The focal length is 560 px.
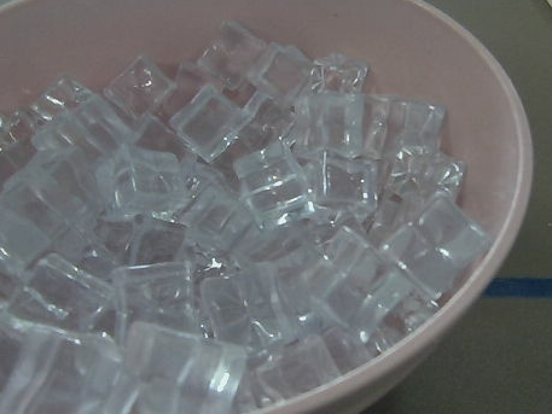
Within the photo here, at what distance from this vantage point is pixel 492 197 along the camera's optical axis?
16.7 centimetres

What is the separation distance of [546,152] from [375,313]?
0.603 ft

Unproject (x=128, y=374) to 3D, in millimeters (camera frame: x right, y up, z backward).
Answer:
(-35, -40, -138)

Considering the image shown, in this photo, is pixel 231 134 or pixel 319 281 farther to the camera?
pixel 231 134

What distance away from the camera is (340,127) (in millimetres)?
210

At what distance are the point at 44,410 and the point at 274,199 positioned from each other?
0.312 ft

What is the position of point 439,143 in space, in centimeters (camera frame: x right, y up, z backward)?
(5.9, 2.3, -20.0)

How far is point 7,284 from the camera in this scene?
16.9 centimetres

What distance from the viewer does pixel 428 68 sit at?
20.9 cm

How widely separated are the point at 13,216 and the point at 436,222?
0.128 meters

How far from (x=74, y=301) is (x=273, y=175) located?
0.246 ft

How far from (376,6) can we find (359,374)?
15.9 cm

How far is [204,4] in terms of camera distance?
23.7cm

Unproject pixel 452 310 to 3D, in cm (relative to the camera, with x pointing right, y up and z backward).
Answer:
(3.8, -2.2, -12.0)

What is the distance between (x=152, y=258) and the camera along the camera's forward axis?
18.7 centimetres

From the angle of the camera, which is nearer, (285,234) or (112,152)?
(285,234)

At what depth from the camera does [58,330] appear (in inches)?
6.02

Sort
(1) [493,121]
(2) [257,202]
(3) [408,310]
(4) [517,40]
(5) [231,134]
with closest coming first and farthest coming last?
(3) [408,310] → (1) [493,121] → (2) [257,202] → (5) [231,134] → (4) [517,40]

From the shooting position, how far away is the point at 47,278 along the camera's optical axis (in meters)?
0.164

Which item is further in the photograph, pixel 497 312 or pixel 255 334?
pixel 497 312

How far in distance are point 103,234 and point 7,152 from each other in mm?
46

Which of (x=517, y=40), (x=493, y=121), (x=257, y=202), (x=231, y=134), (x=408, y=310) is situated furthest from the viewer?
(x=517, y=40)

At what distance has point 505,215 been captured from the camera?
145mm
